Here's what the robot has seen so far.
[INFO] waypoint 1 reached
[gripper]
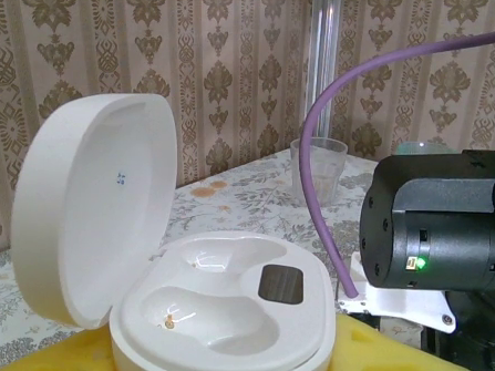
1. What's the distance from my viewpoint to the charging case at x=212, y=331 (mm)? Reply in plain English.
It's roughly 72 mm from the lens.
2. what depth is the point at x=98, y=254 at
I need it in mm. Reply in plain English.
I'd estimate 82 mm.
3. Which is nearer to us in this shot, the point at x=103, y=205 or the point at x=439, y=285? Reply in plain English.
The point at x=103, y=205 is in front.
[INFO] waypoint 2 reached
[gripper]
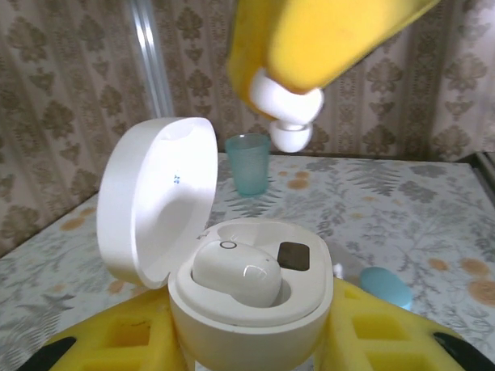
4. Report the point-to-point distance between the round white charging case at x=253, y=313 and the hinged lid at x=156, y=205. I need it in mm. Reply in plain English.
Somewhere around 38 mm.
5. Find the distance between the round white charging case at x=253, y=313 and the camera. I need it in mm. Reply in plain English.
The depth is 61 mm.
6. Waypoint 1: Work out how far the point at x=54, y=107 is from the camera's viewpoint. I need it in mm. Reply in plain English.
Its depth is about 539 mm.
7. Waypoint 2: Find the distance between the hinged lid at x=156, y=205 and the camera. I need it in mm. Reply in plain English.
About 82 mm from the camera.
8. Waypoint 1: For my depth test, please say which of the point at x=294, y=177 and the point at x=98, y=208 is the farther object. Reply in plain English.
The more distant is the point at x=294, y=177.
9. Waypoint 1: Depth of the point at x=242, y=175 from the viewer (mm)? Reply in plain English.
Looks like 776 mm.
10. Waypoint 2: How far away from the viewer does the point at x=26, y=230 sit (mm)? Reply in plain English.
Maybe 535 mm.
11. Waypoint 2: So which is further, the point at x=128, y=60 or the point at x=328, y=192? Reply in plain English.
The more distant is the point at x=128, y=60.
